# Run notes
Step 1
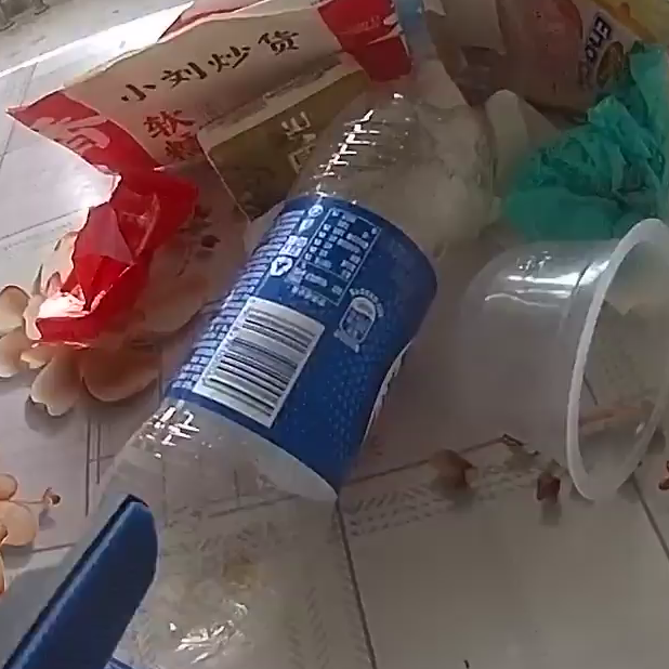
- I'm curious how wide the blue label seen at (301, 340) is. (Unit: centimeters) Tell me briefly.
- Just about 5.7 cm.
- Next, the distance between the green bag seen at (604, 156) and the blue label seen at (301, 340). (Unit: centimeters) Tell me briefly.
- Best guess: 13.7 cm.
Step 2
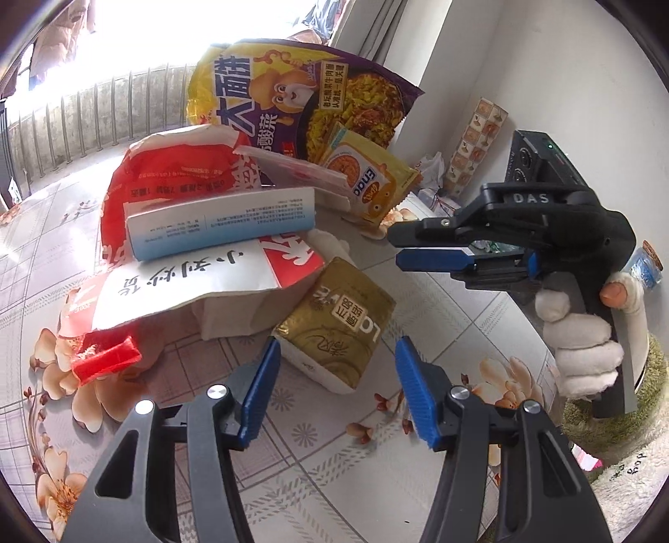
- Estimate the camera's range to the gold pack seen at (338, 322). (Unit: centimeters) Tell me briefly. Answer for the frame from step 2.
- It's roughly 14.3 cm from the lens.
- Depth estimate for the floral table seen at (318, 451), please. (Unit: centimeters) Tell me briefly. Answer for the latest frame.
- Somewhere near 12.1 cm.
